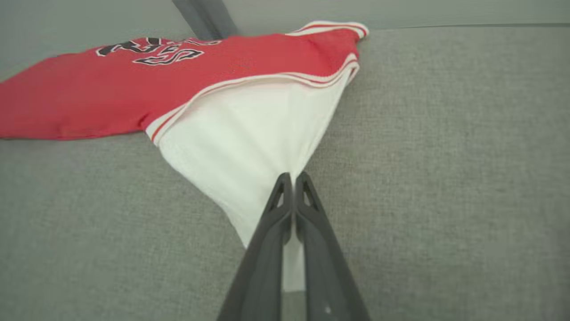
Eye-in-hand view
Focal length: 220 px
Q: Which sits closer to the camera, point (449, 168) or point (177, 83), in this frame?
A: point (449, 168)
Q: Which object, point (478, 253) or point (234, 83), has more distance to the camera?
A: point (234, 83)
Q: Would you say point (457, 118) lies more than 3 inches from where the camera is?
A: yes
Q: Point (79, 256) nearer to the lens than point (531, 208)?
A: no
